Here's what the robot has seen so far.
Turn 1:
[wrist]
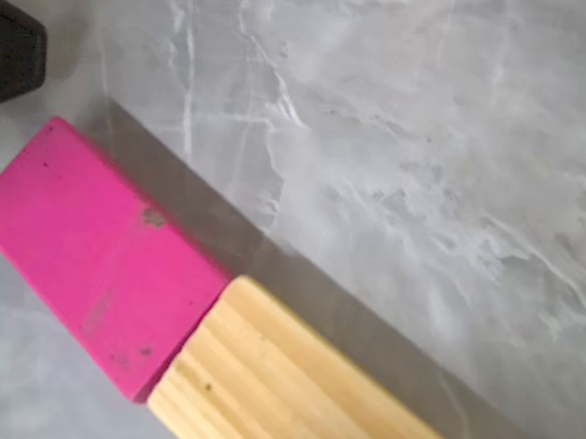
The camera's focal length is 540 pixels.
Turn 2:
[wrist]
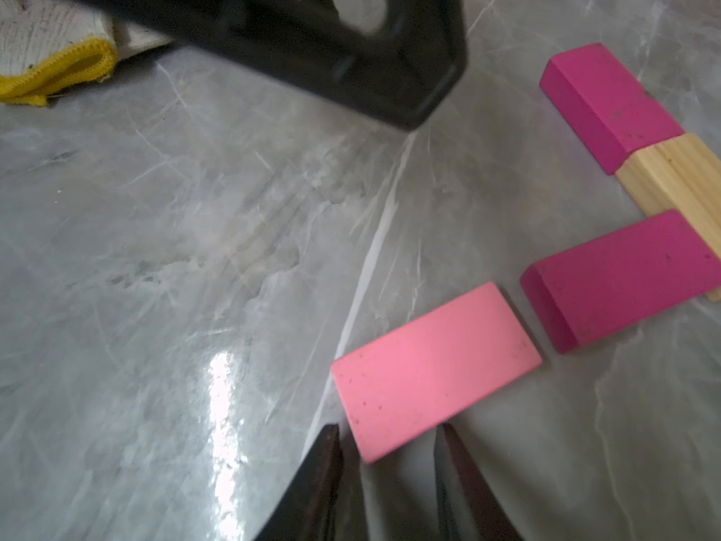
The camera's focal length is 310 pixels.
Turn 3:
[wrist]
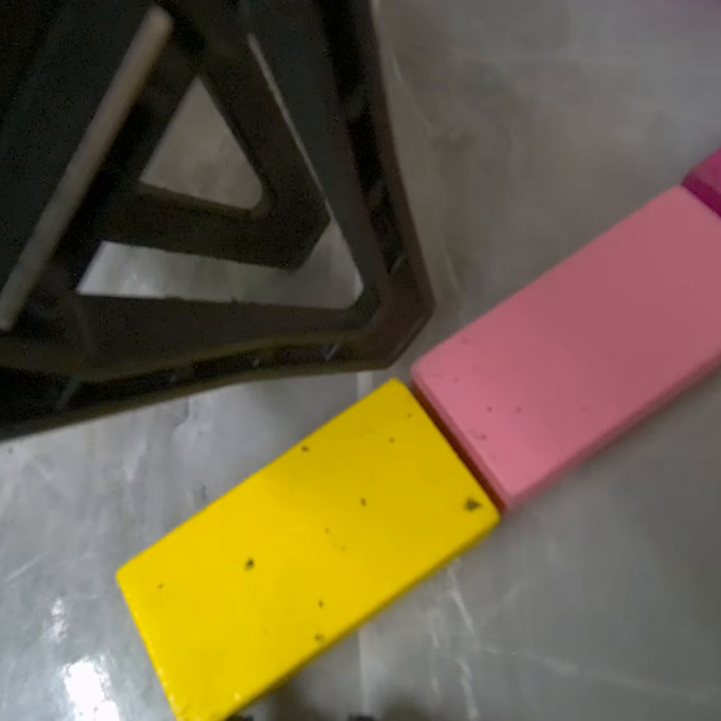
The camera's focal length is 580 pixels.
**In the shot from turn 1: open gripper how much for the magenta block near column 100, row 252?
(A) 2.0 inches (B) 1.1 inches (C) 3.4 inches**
B

